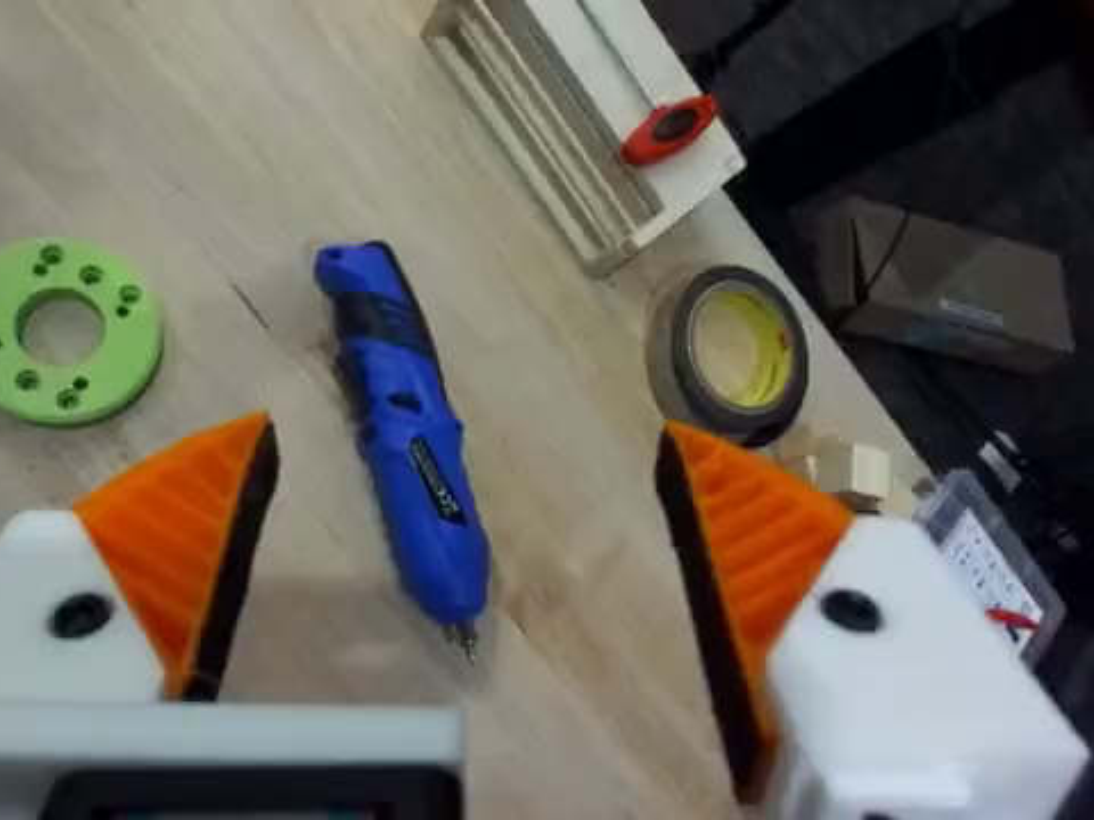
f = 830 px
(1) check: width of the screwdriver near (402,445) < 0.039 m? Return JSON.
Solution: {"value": false}
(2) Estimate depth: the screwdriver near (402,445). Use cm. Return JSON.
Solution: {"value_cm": 41}
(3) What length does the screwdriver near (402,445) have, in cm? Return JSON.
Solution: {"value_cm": 23}
